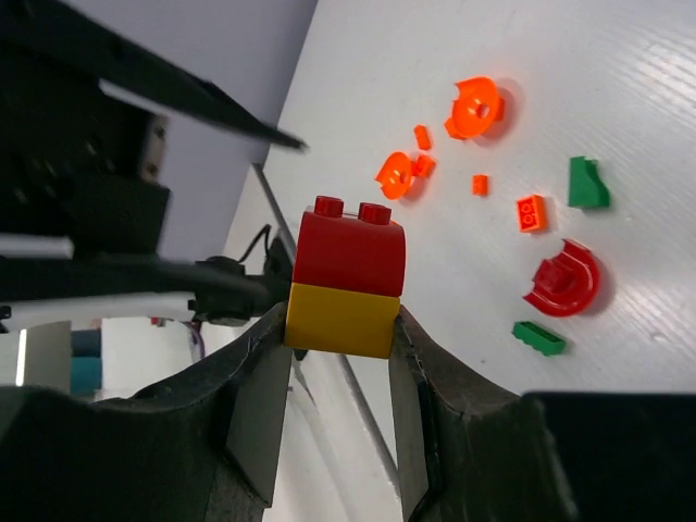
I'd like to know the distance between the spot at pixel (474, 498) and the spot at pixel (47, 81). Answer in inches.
The distance is about 8.1in.

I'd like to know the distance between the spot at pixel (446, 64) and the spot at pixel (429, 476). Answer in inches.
The distance is about 15.7in.

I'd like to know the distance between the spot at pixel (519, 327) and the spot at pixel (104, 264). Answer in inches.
The distance is about 10.2in.

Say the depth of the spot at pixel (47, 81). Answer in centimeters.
Depth: 16.7cm.

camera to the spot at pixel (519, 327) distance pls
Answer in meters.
0.303m, roughly.

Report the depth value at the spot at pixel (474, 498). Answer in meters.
That's 0.049m.

